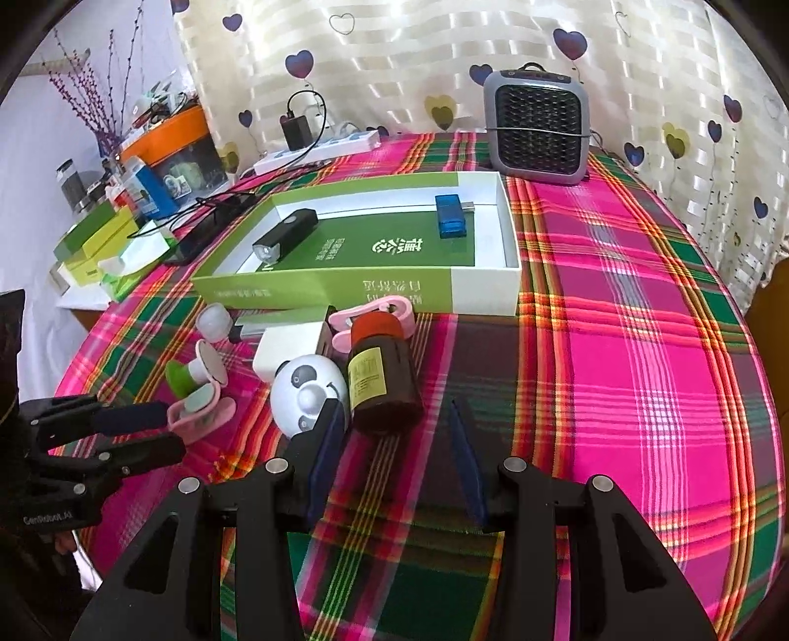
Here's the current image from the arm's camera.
Tapping the grey fan heater on its right side as the camera sees it: will that move the grey fan heater away from the brown bottle at (382, 377)? no
Suppose the image is cut down the middle and the two halves trade places. Would the part of the green box at (228, 276) then sit in the right-hand half? yes
If the grey fan heater and the brown bottle at (382, 377) traded places, would the brown bottle at (382, 377) end up to the left or right of the grey fan heater? right
With y growing downward, would a filter keeping objects whose y is greater than the y of the brown bottle at (382, 377) keep the grey fan heater? no
When rendering a z-buffer whose values increase with distance from the camera, which has the smaller value, the brown bottle at (382, 377) or the grey fan heater? the brown bottle
